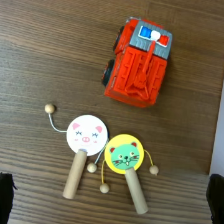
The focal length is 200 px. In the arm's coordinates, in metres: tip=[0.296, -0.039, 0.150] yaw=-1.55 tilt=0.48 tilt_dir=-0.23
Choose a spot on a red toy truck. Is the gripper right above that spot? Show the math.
Red toy truck: at (139, 62)
Spot straight below the gripper: (94, 141)
Offset right in the image ≈ 0.041 m
Offset up in the image ≈ 0.083 m
Image right, in the arm's axes = (cos(yaw), sin(yaw)) = (cos(-1.55), sin(-1.55)) = (0.021, -1.000)
Image up, in the arm's axes = (-sin(yaw), cos(yaw)) = (1.000, 0.021)
Move = offset right · image right + offset up · image up = 0.041 · (0.021, -1.000) + 0.083 · (1.000, 0.021) = (0.084, -0.039) m
Goal = tip + move = (0.296, -0.039) + (0.084, -0.039) = (0.380, -0.078) m
Distance to move = √(0.084² + (-0.039)²) = 0.093 m
Lined up (within 0.02 m)? 0.093 ≥ 0.02, so no
